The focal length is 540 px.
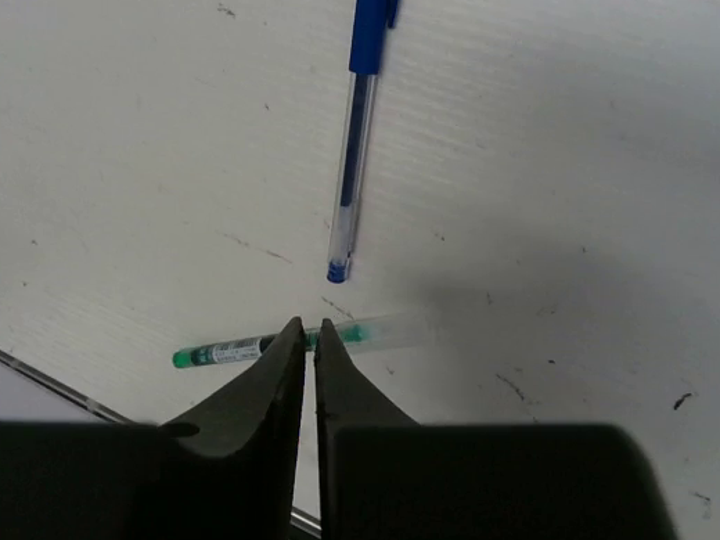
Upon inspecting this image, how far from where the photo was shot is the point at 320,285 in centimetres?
23.6

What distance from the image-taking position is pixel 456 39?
0.18 m

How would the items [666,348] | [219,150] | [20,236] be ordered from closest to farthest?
[666,348], [219,150], [20,236]

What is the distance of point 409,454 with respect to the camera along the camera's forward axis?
3.3 cm

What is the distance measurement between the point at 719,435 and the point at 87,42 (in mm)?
294

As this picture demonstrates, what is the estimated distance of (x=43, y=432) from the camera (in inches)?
1.29

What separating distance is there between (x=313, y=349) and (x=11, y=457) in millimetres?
89

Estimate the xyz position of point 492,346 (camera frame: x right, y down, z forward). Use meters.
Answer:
(0.053, 0.031, 0.221)

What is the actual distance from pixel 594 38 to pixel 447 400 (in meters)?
0.15

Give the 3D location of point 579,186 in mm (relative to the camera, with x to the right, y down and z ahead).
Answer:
(73, -28, 184)

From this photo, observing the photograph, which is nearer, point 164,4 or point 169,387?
point 164,4

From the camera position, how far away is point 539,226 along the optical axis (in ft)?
0.64

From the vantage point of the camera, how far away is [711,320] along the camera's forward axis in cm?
18.8

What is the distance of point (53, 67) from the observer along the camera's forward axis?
0.762 ft

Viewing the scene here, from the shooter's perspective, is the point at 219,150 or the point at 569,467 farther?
the point at 219,150

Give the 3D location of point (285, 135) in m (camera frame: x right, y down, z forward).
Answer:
(-0.029, -0.053, 0.210)

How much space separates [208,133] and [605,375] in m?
0.18

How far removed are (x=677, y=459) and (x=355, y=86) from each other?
0.19 m

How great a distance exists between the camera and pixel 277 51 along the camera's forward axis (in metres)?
0.20

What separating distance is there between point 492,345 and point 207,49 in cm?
16.2

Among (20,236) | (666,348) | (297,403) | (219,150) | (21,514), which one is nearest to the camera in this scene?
(21,514)

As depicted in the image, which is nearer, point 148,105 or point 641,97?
point 641,97

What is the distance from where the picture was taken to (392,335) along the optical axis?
0.770 ft
